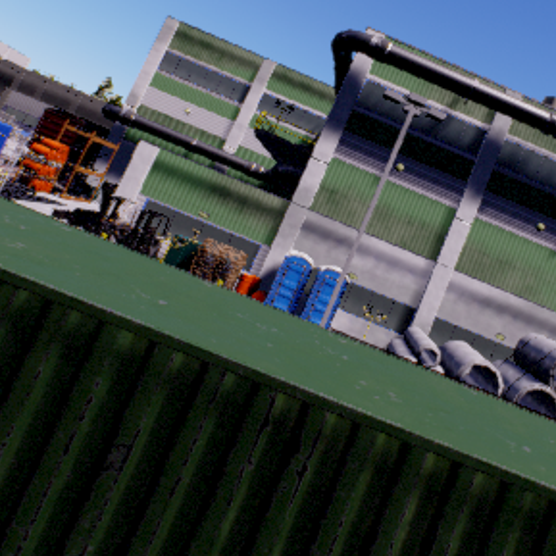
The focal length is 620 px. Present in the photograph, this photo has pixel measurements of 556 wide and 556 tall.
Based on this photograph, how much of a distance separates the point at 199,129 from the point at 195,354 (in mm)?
46853

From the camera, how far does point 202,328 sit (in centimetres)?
346

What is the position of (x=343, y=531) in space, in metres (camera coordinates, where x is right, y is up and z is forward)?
(0.33, -1.12, 3.00)

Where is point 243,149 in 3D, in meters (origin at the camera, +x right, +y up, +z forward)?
(-2.48, 9.95, 47.75)

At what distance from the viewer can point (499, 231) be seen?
30508 mm

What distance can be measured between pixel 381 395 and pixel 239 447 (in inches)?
34.0

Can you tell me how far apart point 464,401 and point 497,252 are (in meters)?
28.2

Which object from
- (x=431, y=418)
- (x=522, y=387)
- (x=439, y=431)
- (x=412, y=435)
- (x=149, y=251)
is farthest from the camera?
(x=149, y=251)

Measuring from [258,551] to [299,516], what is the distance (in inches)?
8.4

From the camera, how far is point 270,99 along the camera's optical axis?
4743 cm

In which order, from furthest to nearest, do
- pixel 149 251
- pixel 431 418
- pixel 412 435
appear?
pixel 149 251 > pixel 431 418 > pixel 412 435

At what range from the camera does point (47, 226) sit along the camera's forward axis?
4.81 metres

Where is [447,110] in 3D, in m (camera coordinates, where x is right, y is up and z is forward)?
(8.80, 8.72, 30.44)

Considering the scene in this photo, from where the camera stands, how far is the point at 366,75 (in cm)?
3065

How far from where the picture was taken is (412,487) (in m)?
2.94

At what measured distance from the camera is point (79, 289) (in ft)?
10.7

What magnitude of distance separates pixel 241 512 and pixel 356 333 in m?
28.9

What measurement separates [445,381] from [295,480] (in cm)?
216

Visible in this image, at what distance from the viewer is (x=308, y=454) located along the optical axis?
2.98 metres

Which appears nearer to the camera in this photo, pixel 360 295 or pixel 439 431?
pixel 439 431

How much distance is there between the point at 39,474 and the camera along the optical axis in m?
3.12

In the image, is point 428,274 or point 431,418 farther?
point 428,274

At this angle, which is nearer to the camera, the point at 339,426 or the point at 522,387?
the point at 339,426
